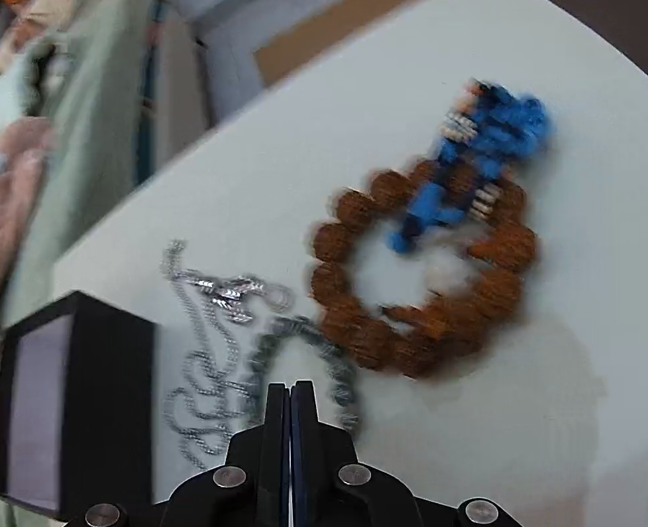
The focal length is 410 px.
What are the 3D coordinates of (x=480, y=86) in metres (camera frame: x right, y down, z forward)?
(0.066, -0.074, 0.151)

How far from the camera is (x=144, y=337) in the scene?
0.687ft

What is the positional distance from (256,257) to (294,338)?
0.051 m

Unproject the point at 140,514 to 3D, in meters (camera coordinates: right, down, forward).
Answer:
(-0.035, 0.049, 0.063)

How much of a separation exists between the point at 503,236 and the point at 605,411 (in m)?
0.069

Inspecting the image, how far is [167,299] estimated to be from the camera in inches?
8.93

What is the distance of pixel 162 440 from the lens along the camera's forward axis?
0.615 feet

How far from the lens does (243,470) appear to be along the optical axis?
3.16 inches

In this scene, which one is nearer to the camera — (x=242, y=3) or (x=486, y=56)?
(x=486, y=56)

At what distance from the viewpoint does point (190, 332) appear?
0.207 metres

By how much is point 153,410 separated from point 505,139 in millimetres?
213

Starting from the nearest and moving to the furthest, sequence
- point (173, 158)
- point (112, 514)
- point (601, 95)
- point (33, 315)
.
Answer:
point (112, 514) < point (601, 95) < point (33, 315) < point (173, 158)

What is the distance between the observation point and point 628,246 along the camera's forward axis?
11.9 cm

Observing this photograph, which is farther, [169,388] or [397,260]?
[169,388]

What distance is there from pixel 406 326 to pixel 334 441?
0.231 feet

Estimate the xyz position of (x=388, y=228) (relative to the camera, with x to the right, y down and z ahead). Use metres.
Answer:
(0.028, -0.015, 0.173)

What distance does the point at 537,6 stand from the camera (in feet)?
0.576

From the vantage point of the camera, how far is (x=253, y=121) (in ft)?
0.830

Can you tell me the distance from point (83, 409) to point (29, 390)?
0.334ft

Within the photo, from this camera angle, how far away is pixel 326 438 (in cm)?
9.1

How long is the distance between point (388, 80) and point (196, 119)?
0.787 metres

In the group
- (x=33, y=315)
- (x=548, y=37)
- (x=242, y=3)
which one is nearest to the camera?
(x=548, y=37)

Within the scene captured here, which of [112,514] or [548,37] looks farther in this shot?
[548,37]
